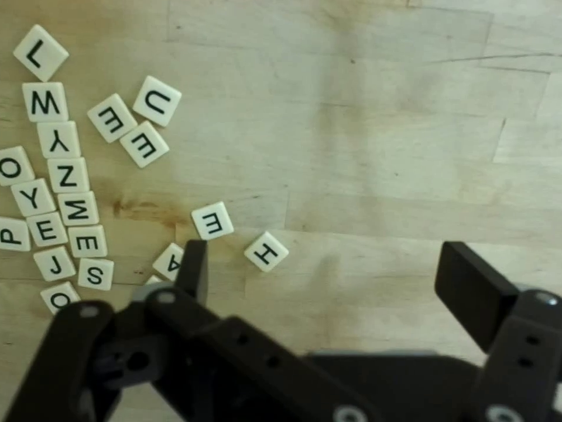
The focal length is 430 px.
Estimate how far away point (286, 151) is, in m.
0.224
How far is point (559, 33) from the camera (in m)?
0.201
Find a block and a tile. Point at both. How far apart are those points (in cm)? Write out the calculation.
Block: at (157, 101), depth: about 21.0 cm
Tile: at (11, 167), depth: about 22.3 cm
Gap in the image plane: about 8.4 cm
Depth gap = 22.3 - 21.0 = 1.3 cm
Straight-line distance = sqrt(gap in the image plane^2 + depth gap^2) = sqrt(8.4^2 + 1.3^2) = 8.5 cm
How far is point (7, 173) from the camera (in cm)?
22.4
